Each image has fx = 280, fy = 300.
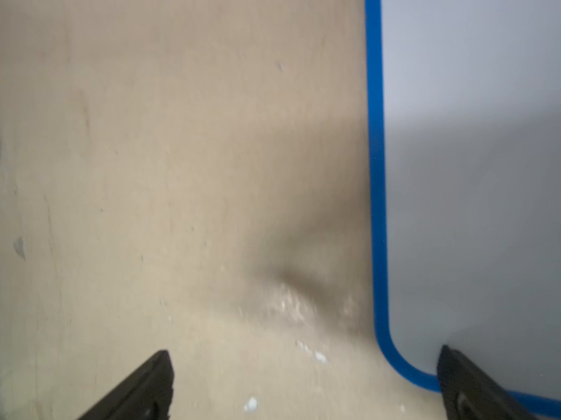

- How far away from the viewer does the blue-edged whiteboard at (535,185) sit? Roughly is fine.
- Close to 89 millimetres.
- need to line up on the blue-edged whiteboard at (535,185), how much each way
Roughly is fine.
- Move 73 millimetres right and 56 millimetres up.
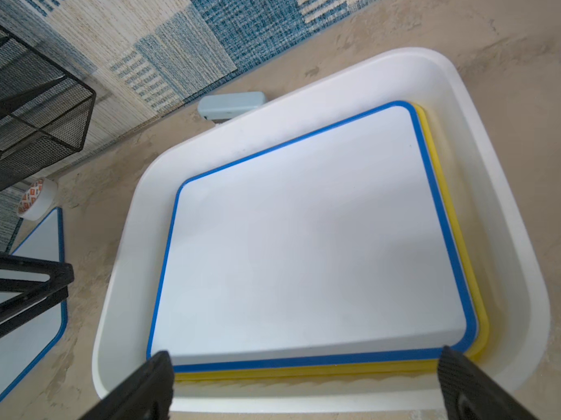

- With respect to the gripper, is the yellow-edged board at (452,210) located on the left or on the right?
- I'm going with right.
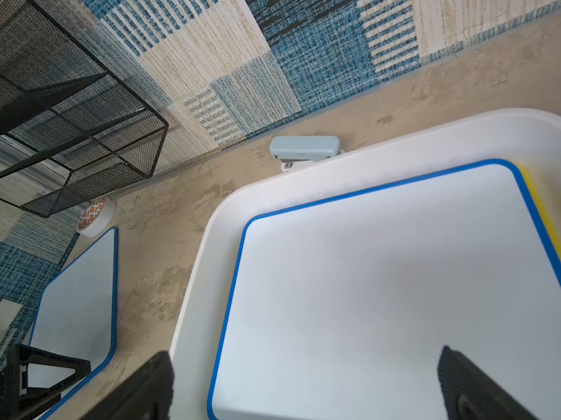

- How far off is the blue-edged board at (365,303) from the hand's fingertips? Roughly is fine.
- That's about 169 millimetres.
